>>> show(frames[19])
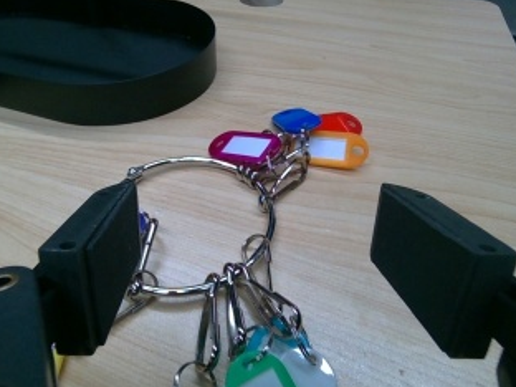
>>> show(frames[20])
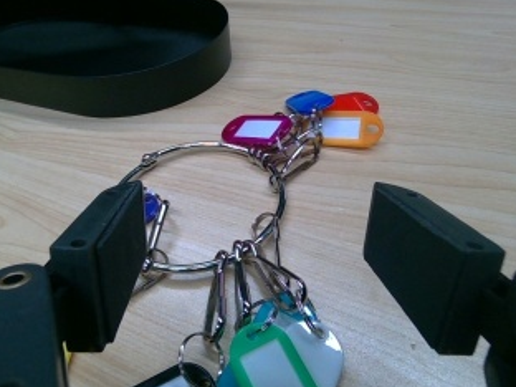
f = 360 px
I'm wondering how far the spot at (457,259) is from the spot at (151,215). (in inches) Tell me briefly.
Estimated: 5.2 inches.
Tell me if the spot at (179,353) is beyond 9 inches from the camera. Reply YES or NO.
NO
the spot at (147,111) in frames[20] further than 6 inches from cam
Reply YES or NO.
YES
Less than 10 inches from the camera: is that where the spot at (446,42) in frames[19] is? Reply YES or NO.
NO
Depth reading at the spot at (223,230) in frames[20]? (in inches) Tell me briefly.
Roughly 6.5 inches.
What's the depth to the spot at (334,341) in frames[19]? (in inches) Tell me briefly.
5.4 inches.
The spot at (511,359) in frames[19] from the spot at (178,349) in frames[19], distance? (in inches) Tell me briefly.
Straight line: 4.0 inches.
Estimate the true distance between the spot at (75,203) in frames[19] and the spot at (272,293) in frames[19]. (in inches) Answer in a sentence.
They're about 4.5 inches apart.
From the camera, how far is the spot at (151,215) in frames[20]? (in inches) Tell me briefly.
Close to 6.6 inches.
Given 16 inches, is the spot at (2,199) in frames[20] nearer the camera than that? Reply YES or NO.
YES
